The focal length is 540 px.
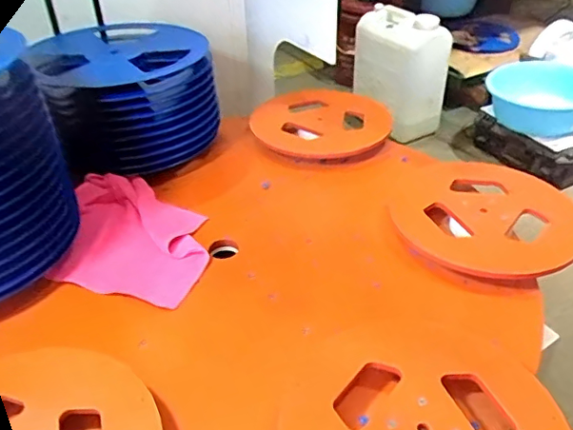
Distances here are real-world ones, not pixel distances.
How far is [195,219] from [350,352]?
354 millimetres

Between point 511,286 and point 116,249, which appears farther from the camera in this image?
point 116,249

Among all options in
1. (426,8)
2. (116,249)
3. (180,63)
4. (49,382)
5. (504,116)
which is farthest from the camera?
(426,8)

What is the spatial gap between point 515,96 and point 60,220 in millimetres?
1462

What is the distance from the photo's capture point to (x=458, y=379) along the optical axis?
573 millimetres

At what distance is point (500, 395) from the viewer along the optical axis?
560 mm

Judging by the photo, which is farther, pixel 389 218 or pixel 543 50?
pixel 543 50

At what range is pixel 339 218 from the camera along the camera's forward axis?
2.737 ft

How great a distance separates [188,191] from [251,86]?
428mm

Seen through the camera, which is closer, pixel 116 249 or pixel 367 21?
pixel 116 249

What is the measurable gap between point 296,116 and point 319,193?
0.716ft

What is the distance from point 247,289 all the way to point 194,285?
0.236ft

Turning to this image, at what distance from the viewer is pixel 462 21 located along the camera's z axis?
2.149m

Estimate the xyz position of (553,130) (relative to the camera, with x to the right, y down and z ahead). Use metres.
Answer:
(0.822, -0.259, 1.661)

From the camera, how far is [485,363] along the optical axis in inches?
23.51

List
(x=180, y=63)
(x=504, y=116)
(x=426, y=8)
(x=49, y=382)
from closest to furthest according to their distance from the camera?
1. (x=49, y=382)
2. (x=180, y=63)
3. (x=504, y=116)
4. (x=426, y=8)

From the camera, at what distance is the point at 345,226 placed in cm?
81.2

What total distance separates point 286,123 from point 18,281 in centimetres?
54.7

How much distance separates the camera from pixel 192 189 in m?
0.926

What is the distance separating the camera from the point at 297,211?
86.4 cm

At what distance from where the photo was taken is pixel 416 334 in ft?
2.071

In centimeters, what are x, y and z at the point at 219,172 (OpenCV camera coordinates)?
(-11.7, -7.4, 94.5)

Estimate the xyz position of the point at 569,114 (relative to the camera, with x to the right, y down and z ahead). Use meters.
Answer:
(0.875, -0.310, 1.668)
